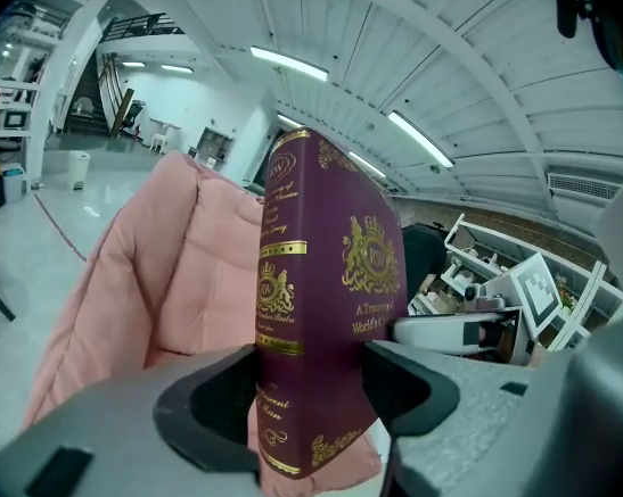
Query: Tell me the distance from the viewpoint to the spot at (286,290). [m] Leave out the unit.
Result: 0.088
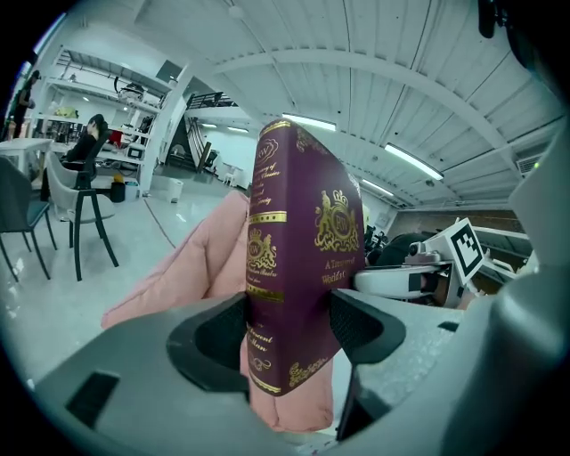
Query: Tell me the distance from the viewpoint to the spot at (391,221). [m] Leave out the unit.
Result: 4.621
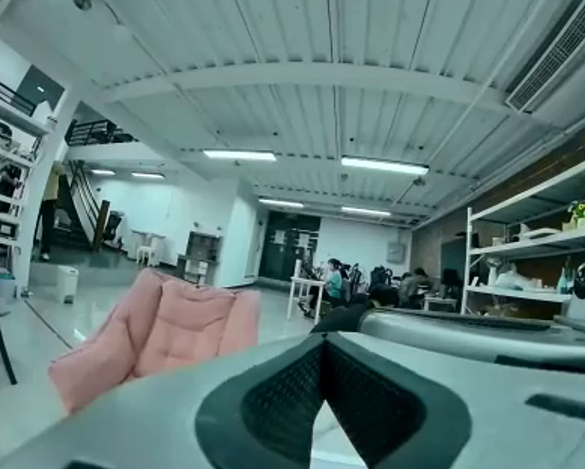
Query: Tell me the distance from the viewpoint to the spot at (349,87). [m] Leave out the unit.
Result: 2.092
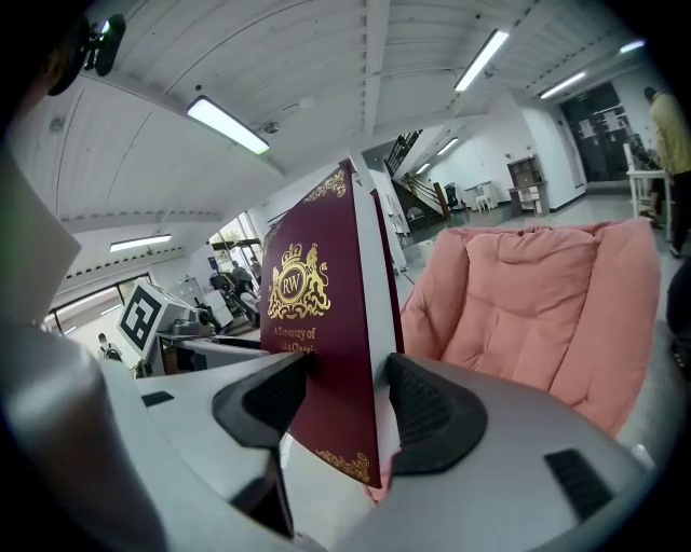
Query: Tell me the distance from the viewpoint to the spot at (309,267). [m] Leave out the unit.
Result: 0.107
